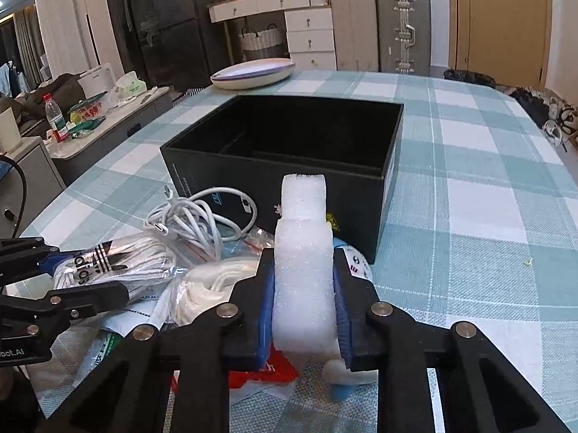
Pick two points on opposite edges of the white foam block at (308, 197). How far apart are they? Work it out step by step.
Real size ≈ 2.2 cm
Edge pixels: (281, 197), (325, 198)
Size in pixels = sqrt((325 - 281)^2 + (198 - 197)^2) = 44 px
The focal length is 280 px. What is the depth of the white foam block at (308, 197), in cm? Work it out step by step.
Distance from the camera = focal length * real size / size in pixels = 280 * 2.2 / 44 = 14.0 cm
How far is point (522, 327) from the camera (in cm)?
12.4
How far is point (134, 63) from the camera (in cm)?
244.5
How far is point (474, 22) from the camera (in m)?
1.591
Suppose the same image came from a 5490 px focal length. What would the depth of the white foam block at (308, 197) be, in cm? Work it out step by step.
Distance from the camera = focal length * real size / size in pixels = 5490 * 2.2 / 44 = 274.5 cm
